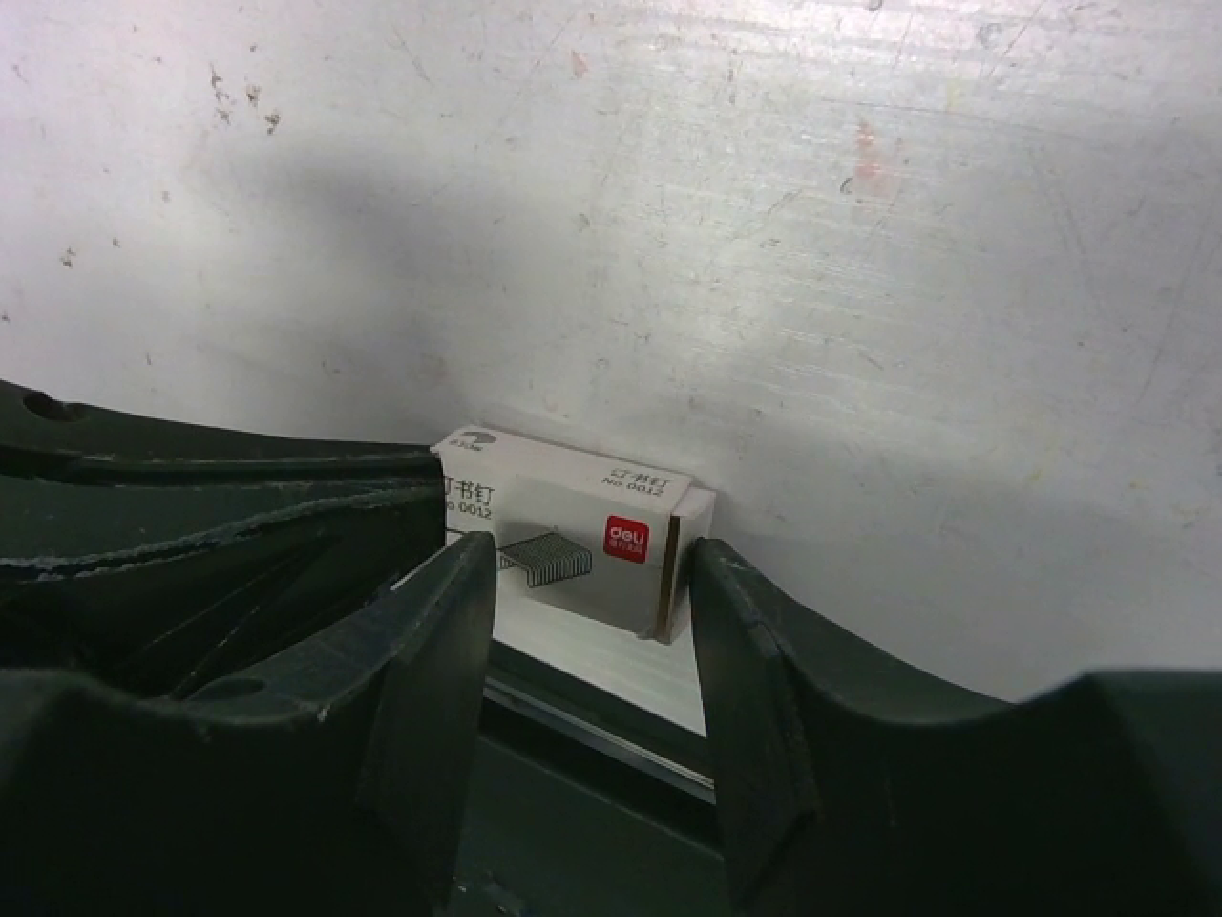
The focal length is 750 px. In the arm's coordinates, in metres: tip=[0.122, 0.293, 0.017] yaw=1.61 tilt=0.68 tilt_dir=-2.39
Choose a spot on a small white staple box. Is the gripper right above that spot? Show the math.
Small white staple box: at (592, 530)
Where the gripper would land: (592, 550)
Gap right in the image ≈ 0.001 m
Gap up in the image ≈ 0.006 m
Image right, in the arm's axes = (cos(yaw), sin(yaw)) = (cos(1.61), sin(1.61)) = (-0.039, 0.999)
Image up, in the arm's axes = (-sin(yaw), cos(yaw)) = (-0.999, -0.039)
Move = gap right * image right + gap up * image up = 0.001 * (-0.039, 0.999) + 0.006 * (-0.999, -0.039) = (-0.006, 0.001) m
New position = tip + move = (0.122, 0.293) + (-0.006, 0.001) = (0.116, 0.294) m
Distance to move = sqrt((-0.006)^2 + 0.001^2) = 0.006 m
Lined up (within 0.02 m)? 0.006 < 0.02, so yes
